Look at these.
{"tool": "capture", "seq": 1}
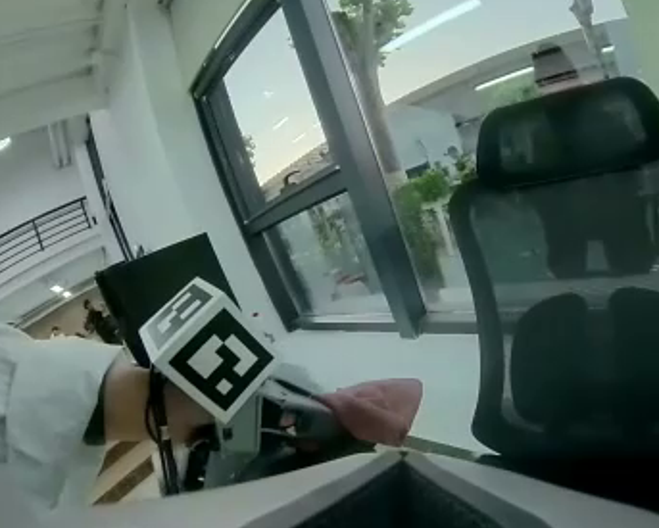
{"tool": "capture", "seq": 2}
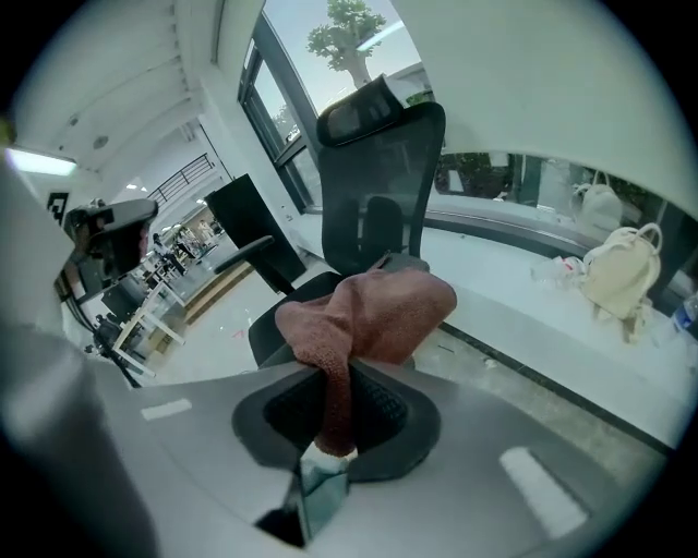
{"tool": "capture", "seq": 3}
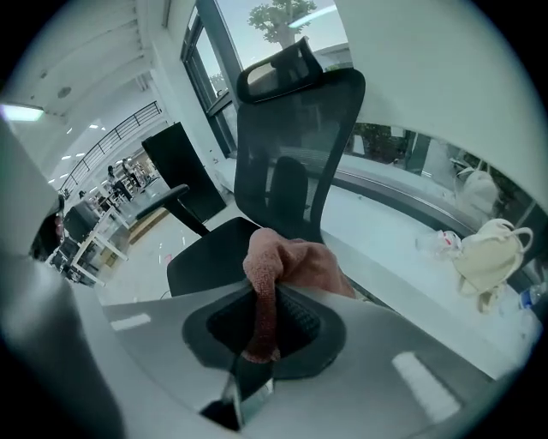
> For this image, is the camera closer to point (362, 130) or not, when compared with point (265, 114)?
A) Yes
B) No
B
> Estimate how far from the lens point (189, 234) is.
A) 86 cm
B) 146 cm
B
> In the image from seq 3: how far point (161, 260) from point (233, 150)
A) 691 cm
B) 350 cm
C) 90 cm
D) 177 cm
D
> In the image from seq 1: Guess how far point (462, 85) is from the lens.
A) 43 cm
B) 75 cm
B
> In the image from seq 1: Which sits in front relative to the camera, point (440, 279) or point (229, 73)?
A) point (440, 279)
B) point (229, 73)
A
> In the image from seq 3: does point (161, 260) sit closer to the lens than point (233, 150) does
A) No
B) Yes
B
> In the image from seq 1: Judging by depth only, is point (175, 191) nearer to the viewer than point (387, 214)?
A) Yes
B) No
B
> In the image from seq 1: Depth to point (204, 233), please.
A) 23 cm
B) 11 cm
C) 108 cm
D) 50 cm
C
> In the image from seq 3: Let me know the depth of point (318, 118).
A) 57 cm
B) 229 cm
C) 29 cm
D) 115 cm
C
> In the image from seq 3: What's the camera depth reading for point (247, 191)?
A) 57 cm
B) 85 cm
A
